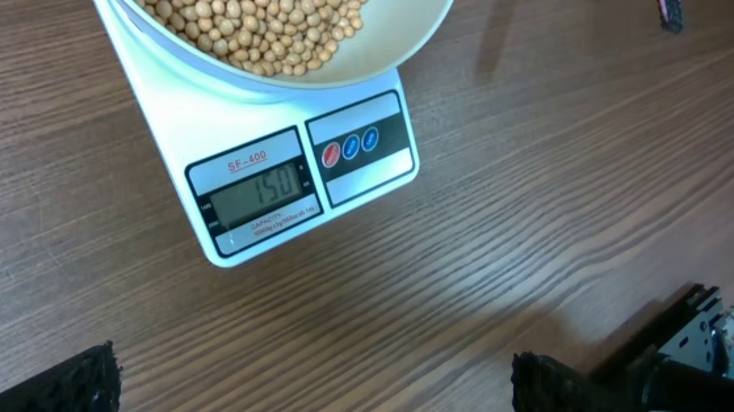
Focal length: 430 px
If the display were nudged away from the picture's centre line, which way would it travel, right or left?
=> Left
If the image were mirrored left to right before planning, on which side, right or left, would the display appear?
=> Right
